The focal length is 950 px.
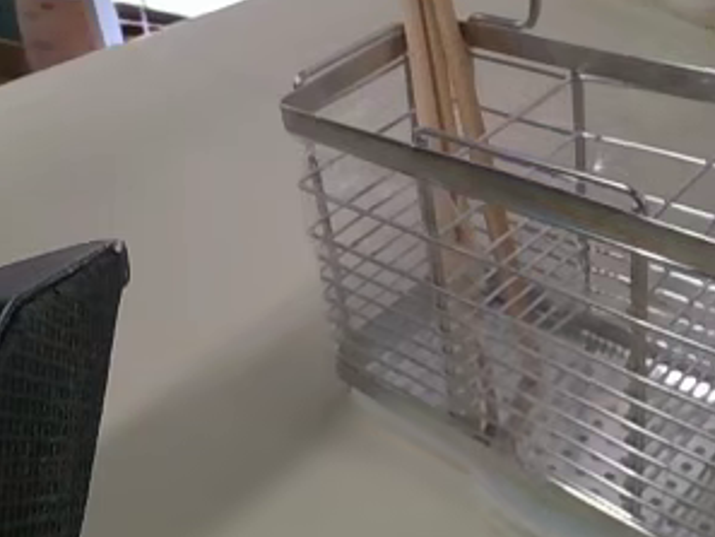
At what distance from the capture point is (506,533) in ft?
1.084

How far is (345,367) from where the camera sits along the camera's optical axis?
396 millimetres

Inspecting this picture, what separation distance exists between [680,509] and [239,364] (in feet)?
0.621

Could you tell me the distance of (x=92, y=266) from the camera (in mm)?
93

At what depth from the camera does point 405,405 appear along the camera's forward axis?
37.5cm

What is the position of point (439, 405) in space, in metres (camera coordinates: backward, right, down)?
(-0.370, 0.031, 0.052)

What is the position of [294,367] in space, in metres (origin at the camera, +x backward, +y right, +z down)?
(-0.412, -0.027, 0.042)

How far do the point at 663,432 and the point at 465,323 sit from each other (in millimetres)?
70

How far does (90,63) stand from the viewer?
74.4 cm

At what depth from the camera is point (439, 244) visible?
306mm

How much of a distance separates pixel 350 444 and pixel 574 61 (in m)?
0.165

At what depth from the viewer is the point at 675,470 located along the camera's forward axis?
0.955ft

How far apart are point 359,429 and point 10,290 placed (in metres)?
0.306

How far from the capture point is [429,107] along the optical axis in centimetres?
34.2

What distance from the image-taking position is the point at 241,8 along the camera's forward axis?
2.655 feet

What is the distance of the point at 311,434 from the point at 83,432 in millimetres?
294

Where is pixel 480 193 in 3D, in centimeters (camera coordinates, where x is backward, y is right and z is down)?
(-26.4, 3.4, -2.1)
